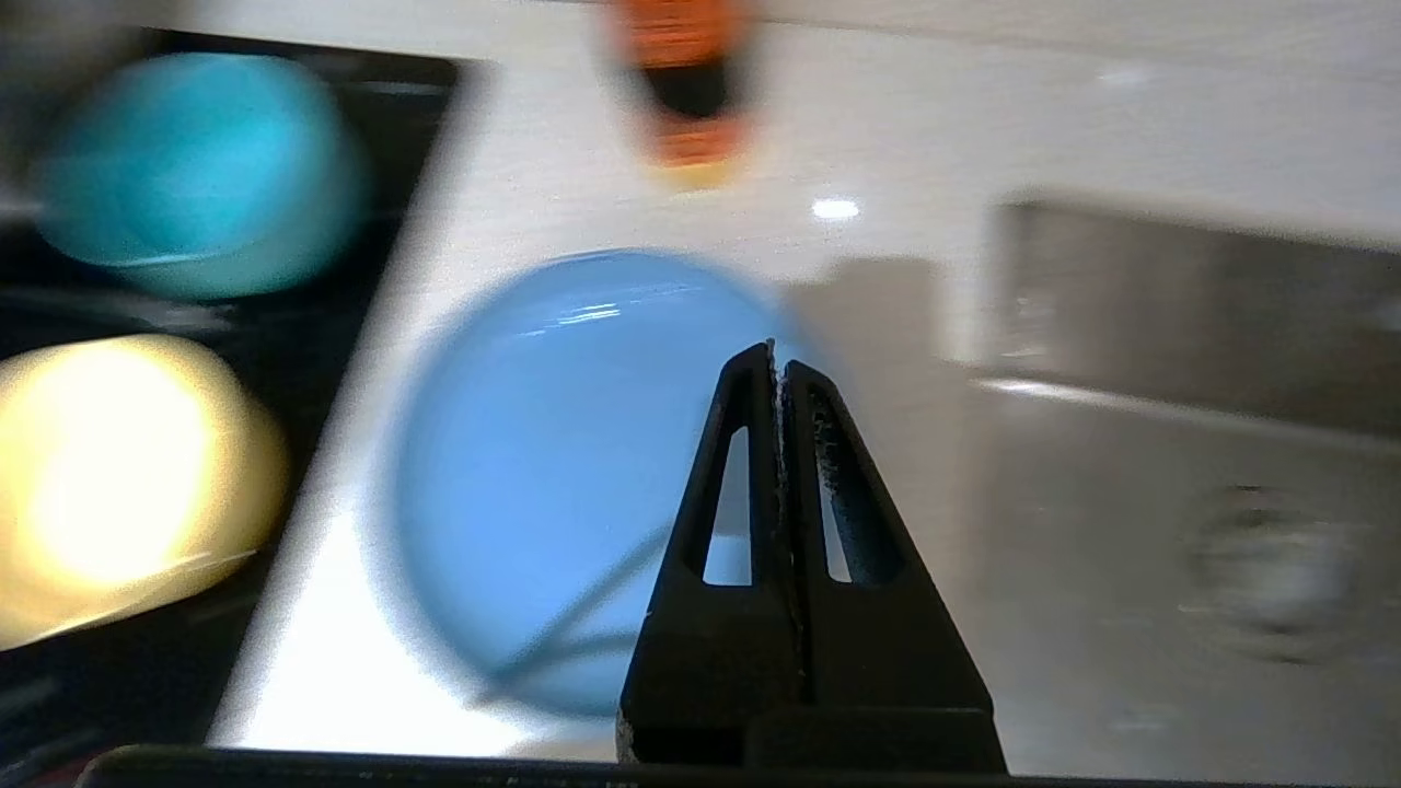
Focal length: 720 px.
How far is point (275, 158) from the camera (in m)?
0.371
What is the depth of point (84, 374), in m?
0.322
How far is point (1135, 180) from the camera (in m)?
0.351
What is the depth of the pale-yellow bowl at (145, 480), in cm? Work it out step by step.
Physical size ~ 12.3 cm
Edge pixels: (145, 336), (145, 611)
Size in the image = 611 - 336 = 275 px
Distance = focal length * physical size / size in the image = 720 * 12.3 / 275 = 32.2 cm
